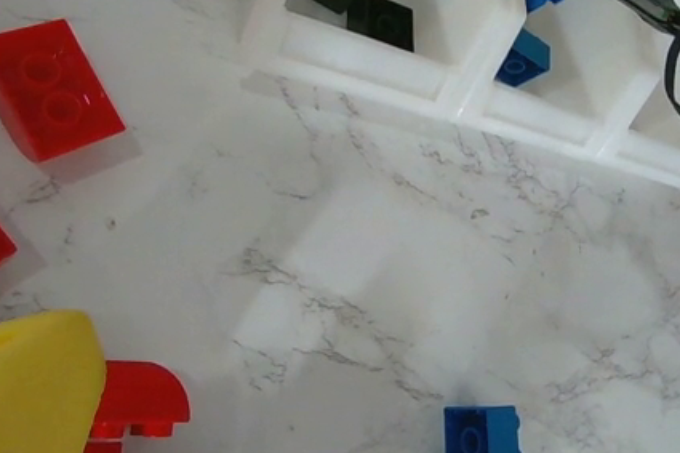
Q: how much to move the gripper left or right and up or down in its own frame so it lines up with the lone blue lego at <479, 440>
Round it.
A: right by 3 centimetres / down by 19 centimetres
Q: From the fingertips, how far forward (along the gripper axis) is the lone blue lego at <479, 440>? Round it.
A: about 12 centimetres
